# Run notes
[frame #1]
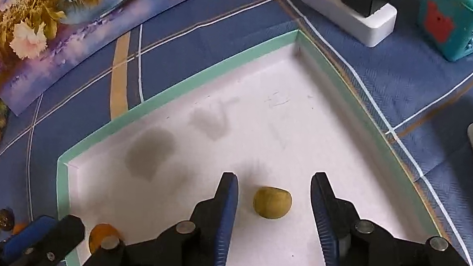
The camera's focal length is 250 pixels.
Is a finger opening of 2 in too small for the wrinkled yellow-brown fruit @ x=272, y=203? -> no
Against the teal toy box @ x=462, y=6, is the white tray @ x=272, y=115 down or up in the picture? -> down
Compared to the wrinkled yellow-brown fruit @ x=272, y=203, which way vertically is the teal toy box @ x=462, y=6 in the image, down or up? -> up
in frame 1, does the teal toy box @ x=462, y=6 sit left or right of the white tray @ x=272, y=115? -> right
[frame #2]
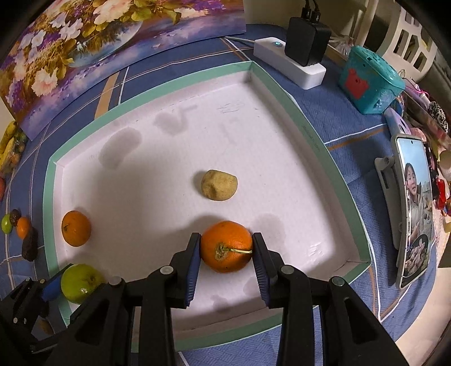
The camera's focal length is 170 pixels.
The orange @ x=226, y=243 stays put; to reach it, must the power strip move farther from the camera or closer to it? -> closer
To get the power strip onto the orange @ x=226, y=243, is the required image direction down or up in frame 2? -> down
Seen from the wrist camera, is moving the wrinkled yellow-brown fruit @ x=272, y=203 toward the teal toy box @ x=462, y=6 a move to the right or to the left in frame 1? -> right
